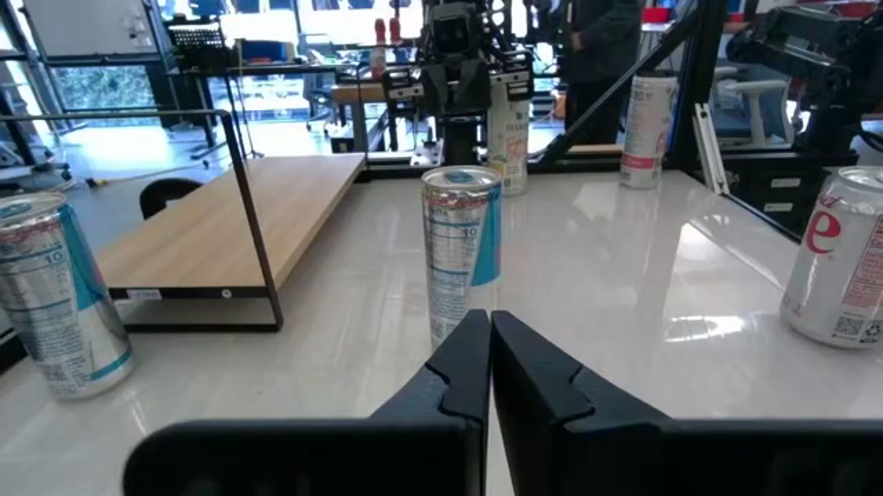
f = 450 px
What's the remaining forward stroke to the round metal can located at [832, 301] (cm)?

20.3

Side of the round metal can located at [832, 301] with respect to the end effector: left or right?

right

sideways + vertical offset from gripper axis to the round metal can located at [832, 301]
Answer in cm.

right: 27.9, down: 9.2

